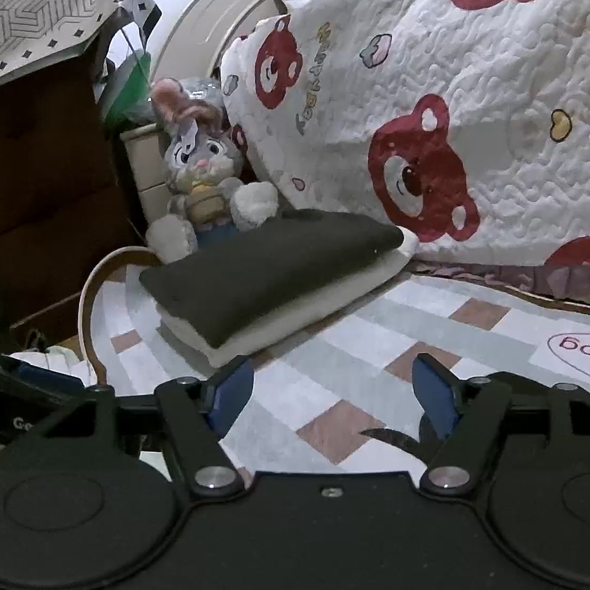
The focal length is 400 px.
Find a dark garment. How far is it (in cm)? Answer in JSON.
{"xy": [246, 275], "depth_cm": 51.6}
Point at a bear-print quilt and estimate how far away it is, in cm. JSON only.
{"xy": [538, 90], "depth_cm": 41.2}
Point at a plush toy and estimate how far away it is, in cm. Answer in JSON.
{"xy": [211, 203], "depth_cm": 84.5}
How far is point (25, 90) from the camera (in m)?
0.526
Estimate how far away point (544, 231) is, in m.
0.481
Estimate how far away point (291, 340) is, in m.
0.542
